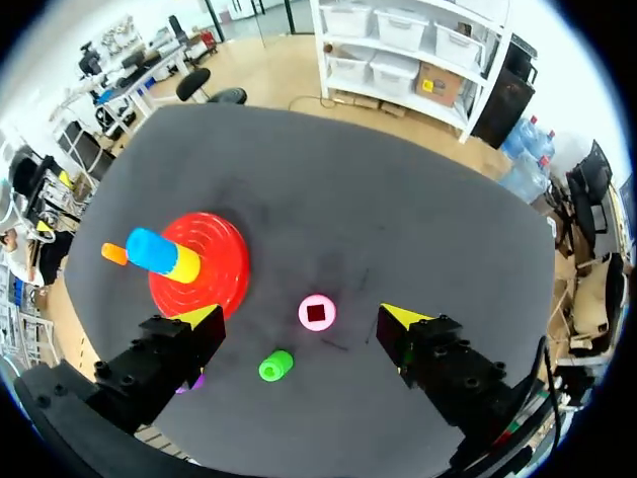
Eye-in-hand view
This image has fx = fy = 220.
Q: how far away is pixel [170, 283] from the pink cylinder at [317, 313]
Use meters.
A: Around 0.213 m.
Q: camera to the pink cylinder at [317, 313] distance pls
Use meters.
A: Around 0.204 m.
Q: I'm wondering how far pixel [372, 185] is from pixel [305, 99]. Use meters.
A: Around 1.563 m.
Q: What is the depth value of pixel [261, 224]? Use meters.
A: Around 0.294 m.
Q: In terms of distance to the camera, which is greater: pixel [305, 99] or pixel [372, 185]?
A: Pixel [305, 99].
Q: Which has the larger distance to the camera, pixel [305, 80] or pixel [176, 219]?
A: Pixel [305, 80].
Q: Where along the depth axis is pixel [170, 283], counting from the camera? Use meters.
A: Around 0.248 m.
